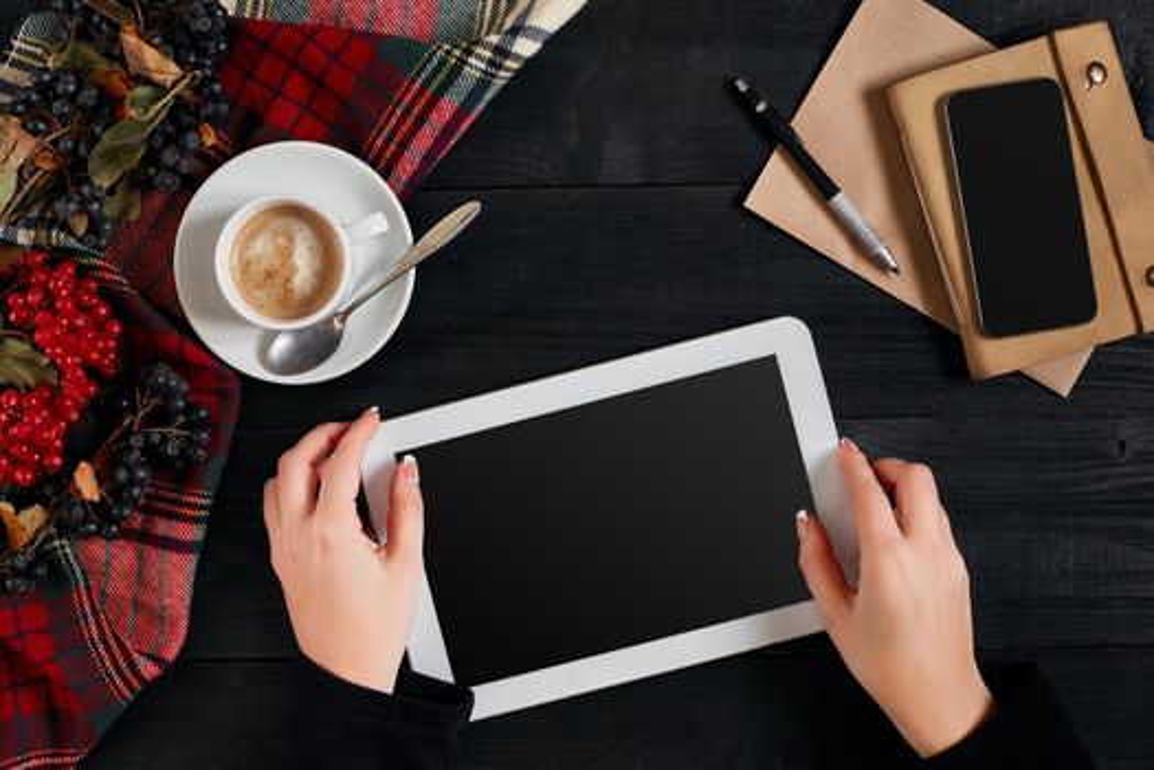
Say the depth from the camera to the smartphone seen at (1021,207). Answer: About 0.958 meters.
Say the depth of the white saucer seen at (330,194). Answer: About 0.945 meters.
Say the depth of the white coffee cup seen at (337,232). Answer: About 0.925 meters.
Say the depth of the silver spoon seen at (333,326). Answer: About 0.939 meters.
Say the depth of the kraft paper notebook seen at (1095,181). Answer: About 0.960 meters.
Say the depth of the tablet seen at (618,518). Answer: About 0.984 meters.
